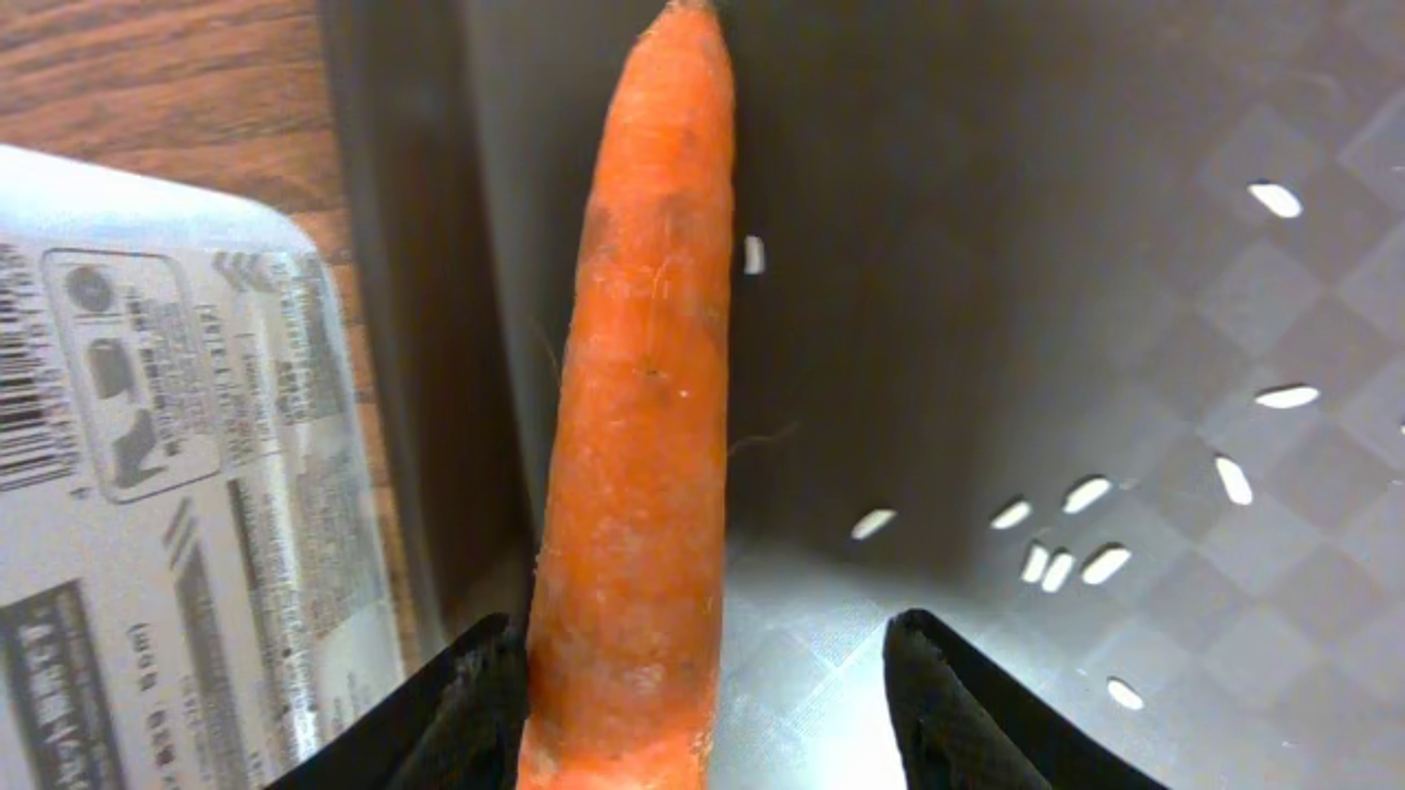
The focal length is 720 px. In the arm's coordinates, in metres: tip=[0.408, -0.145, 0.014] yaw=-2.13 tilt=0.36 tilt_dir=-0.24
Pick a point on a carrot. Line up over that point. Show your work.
Carrot: pixel (626, 602)
Going straight down, the gripper lands at: (700, 647)
Gap right in the picture ≈ -0.007 m
Gap up in the picture ≈ 0.010 m
Picture right, in the arm's axes = (cos(yaw), sin(yaw)) = (cos(-2.13), sin(-2.13)) = (-0.531, -0.848)
Picture up, in the arm's axes = (-sin(yaw), cos(yaw)) = (0.848, -0.531)
Move = gap right × picture right + gap up × picture up = -0.007 × (-0.531, -0.848) + 0.010 × (0.848, -0.531) = (0.012, 0.001) m
Target = tip + move = (0.408, -0.145) + (0.012, 0.001) = (0.420, -0.144) m
Length of the move = √(0.012² + 0.001²) = 0.012 m
Already lined up (within 0.02 m)? 0.012 < 0.02, so yes
